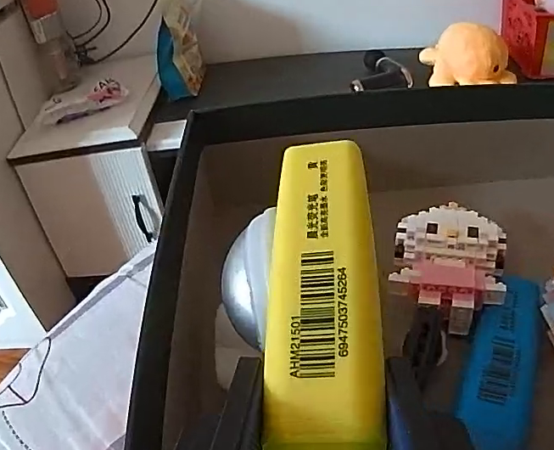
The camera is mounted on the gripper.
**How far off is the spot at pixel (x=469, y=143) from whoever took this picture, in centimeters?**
24.0

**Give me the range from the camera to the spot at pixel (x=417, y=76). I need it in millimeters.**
1028

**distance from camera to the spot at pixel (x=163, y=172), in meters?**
1.023

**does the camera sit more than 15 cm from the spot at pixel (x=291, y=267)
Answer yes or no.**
no

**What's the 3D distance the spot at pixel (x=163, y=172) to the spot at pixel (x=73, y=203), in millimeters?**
211

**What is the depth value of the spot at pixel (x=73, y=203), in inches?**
41.1

